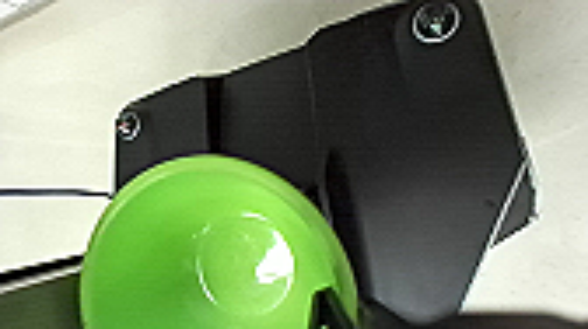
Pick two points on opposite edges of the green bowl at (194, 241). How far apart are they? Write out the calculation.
Actual span ≈ 12.2 cm
Edges: (92, 241), (334, 241)
Span in pixels = 334 − 92 = 242 px
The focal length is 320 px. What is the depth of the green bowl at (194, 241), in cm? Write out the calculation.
Distance = focal length × actual span ÷ span in pixels = 320 × 12.2 ÷ 242 = 16.1 cm
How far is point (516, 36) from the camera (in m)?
0.602
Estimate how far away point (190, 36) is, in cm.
89.8
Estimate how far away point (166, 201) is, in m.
0.165
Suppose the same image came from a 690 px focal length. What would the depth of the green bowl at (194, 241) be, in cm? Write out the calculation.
Distance = focal length × actual span ÷ span in pixels = 690 × 12.2 ÷ 242 = 34.8 cm
